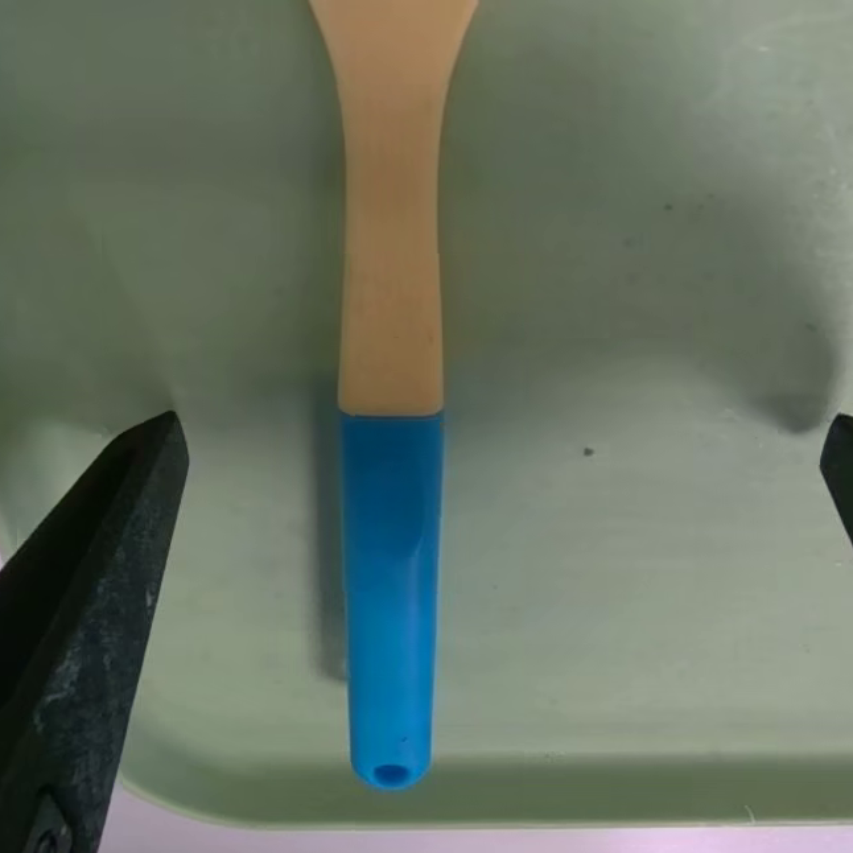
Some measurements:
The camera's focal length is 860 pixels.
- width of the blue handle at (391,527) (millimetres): 14
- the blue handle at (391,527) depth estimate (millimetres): 121
